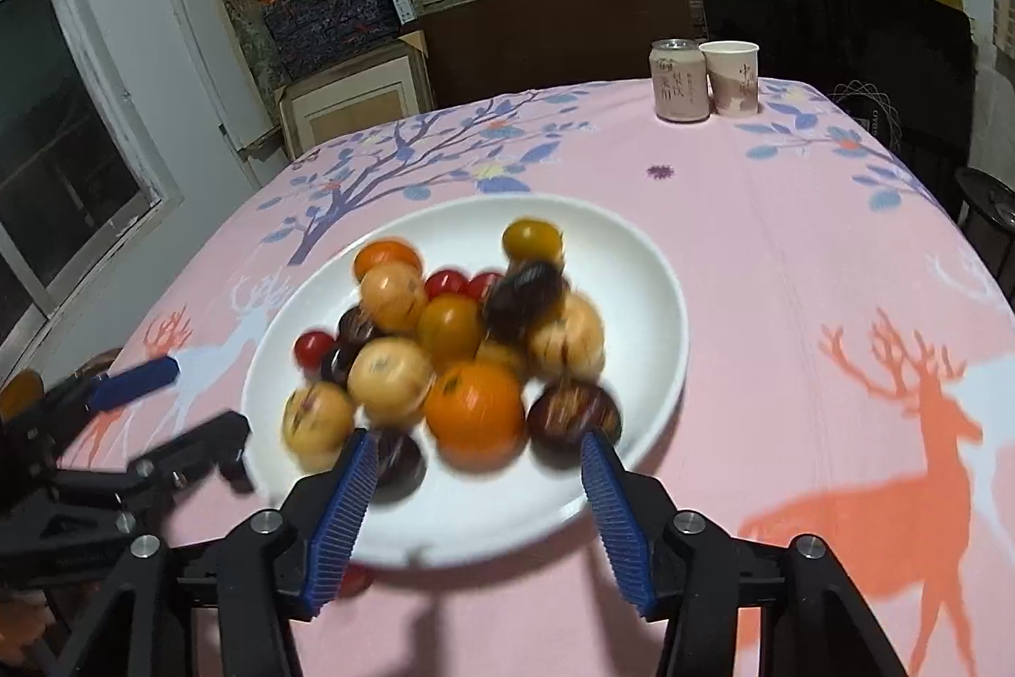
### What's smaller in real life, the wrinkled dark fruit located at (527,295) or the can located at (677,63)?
the wrinkled dark fruit

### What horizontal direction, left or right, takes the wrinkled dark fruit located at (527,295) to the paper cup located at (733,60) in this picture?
right

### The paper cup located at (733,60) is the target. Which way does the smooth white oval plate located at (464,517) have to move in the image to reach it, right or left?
right

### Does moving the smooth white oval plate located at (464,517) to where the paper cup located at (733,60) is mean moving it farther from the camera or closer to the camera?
farther

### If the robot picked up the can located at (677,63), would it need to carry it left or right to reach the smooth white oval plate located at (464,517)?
left

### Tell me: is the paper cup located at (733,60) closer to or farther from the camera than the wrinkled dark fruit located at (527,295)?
farther

